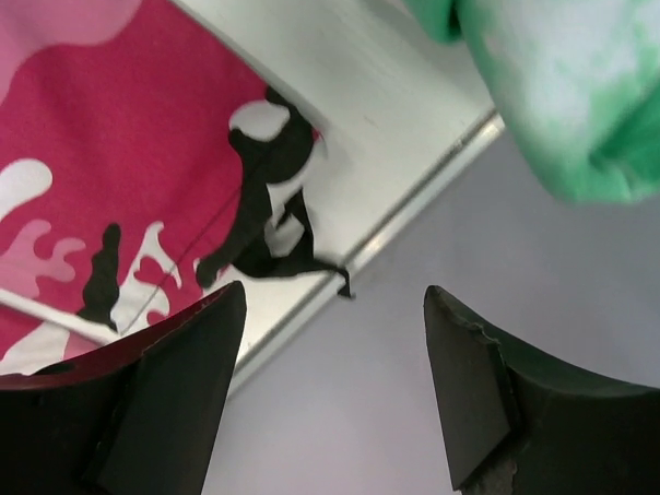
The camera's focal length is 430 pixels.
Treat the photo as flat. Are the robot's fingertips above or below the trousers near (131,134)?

The robot's fingertips appear below the trousers near (131,134) in the photo.

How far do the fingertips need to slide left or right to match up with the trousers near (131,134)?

The TCP must translate sideways to align with the trousers near (131,134), by 10.4 cm to the left.

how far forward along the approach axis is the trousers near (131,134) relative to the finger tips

Measured along the approach axis, the fingertips are short of the trousers near (131,134) by 9.4 cm.

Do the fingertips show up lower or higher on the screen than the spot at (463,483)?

In the camera image, the fingertips appear higher than the spot at (463,483).

